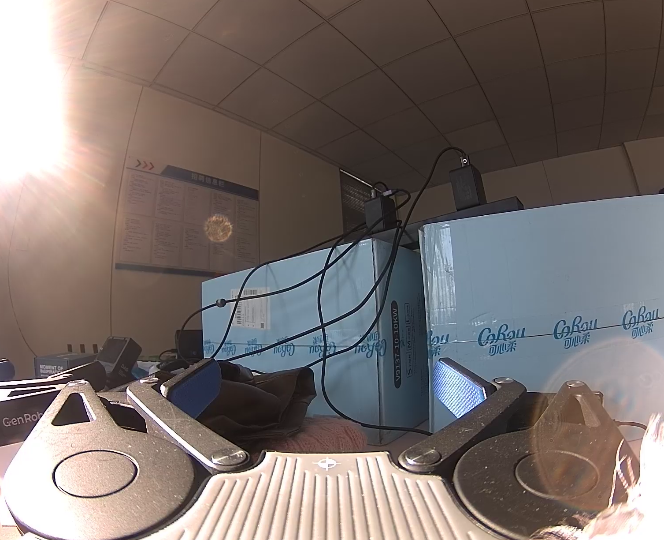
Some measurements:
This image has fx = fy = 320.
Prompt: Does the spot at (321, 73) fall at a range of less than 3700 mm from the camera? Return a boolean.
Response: true

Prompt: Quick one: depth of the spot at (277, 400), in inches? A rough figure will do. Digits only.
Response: 11

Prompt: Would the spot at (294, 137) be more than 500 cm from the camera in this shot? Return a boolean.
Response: false

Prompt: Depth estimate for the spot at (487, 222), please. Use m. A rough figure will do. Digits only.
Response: 0.33

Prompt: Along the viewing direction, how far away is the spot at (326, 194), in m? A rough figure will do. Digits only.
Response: 3.29

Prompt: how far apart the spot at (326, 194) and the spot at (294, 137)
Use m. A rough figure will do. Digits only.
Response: 0.68

